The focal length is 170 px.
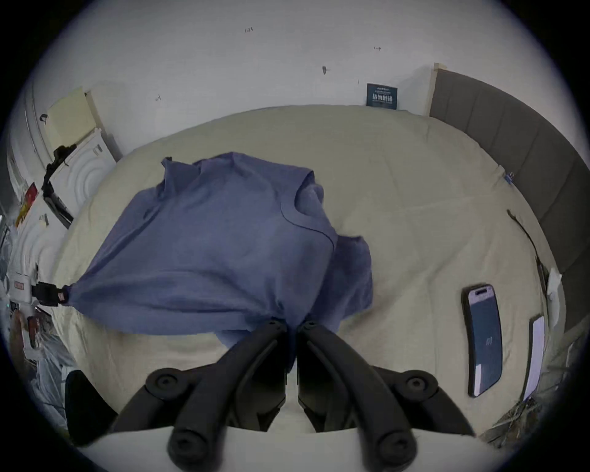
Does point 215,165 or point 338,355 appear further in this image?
point 215,165

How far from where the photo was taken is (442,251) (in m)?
0.18

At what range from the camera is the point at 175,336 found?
149mm

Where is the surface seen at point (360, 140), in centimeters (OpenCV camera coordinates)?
(15.9, -23.2, 36.2)

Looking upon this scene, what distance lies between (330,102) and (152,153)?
0.92 metres

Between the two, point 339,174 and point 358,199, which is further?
point 339,174

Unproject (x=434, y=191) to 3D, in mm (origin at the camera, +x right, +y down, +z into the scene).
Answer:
(248, -79, 238)

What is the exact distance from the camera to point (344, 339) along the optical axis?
14.4cm

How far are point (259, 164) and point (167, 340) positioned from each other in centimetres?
29.2

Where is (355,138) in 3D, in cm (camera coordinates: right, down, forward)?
(15.0, -24.3, 37.1)

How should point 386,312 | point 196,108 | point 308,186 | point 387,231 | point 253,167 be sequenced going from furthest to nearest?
1. point 196,108
2. point 253,167
3. point 308,186
4. point 387,231
5. point 386,312

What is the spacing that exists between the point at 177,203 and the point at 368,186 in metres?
0.32

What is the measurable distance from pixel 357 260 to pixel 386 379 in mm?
127

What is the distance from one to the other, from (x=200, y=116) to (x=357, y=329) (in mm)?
1179

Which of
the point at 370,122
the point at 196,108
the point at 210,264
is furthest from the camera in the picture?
the point at 196,108

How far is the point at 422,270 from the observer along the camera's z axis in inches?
6.73

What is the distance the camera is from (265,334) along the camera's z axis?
78 millimetres

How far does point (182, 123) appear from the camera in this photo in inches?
30.92

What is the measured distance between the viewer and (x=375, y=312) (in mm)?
155

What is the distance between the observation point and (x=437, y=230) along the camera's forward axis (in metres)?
0.20

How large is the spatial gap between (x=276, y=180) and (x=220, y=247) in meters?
0.12

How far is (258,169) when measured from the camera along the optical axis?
0.27 m
